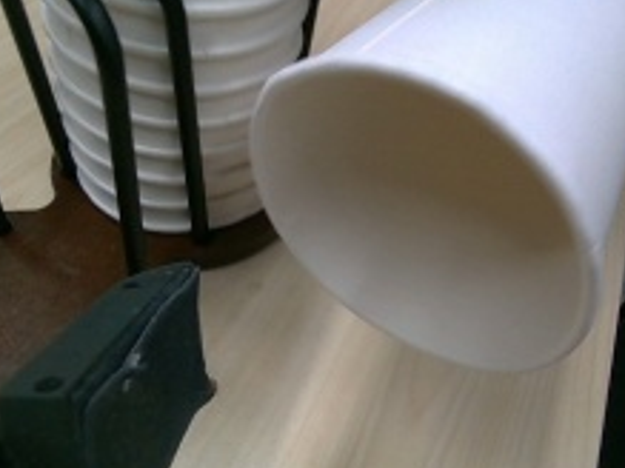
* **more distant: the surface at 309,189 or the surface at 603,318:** The surface at 603,318
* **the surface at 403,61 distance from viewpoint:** 10 cm
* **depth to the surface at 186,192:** 24 cm
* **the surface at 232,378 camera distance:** 23 cm
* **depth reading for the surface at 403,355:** 25 cm
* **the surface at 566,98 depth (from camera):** 11 cm
